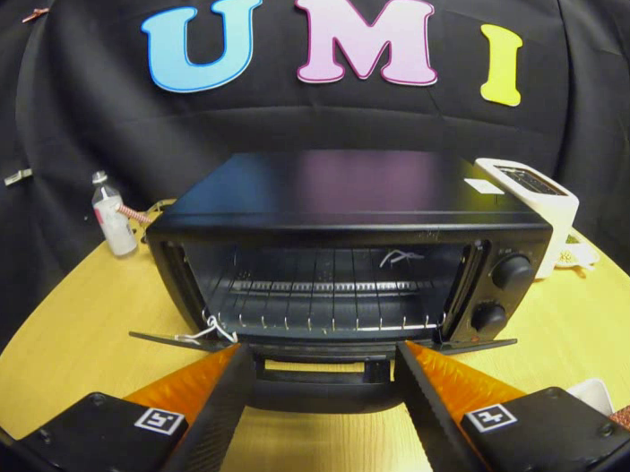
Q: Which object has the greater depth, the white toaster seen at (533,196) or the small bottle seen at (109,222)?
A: small bottle
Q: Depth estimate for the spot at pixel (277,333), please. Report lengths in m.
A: 0.290
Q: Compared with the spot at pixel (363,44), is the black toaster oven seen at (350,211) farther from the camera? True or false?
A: false
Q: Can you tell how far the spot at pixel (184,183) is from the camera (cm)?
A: 73.8
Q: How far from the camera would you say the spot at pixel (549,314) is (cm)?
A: 29.9
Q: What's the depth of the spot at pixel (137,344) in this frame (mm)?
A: 313
